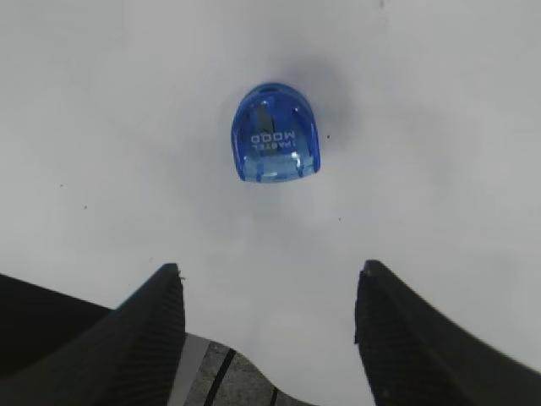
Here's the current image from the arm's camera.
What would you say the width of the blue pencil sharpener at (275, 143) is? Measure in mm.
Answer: 35
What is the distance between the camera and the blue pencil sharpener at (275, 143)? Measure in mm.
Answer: 172
